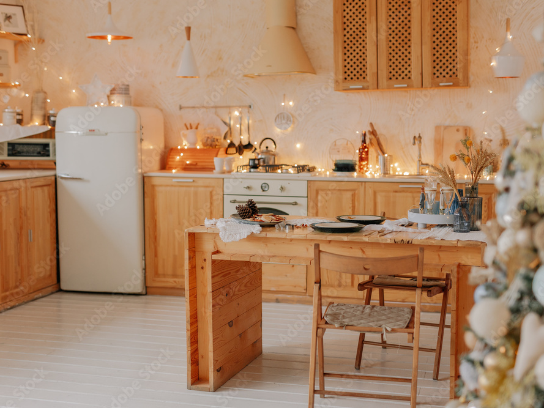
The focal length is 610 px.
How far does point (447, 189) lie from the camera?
2840 mm

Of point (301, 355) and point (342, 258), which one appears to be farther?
point (301, 355)

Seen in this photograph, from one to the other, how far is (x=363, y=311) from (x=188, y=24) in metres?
3.35

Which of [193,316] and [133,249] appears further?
[133,249]

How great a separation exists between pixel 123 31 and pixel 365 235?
11.5ft

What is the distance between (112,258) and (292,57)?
2.09 m

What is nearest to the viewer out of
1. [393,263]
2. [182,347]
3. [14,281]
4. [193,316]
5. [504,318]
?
[504,318]

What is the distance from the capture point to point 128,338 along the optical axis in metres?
3.73

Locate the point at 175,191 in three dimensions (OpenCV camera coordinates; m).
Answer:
(-0.75, -0.10, 4.73)

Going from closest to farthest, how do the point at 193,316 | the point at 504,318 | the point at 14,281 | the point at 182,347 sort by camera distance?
the point at 504,318
the point at 193,316
the point at 182,347
the point at 14,281

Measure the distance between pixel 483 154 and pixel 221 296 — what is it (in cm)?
139

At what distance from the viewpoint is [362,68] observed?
4.66 metres

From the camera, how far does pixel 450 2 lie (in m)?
4.44

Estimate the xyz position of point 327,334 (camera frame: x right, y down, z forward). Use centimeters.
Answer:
(35, 81, 382)

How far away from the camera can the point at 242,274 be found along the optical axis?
3227mm

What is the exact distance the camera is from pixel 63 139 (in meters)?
4.76

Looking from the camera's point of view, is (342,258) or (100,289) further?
(100,289)

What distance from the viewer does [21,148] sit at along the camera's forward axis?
4915 mm

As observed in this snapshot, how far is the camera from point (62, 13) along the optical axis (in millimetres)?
5389

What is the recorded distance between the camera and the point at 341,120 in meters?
4.94

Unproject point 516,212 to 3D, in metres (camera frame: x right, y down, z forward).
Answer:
(0.45, 0.02, 1.13)

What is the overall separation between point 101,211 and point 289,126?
165 centimetres

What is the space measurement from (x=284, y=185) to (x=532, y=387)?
3.51m
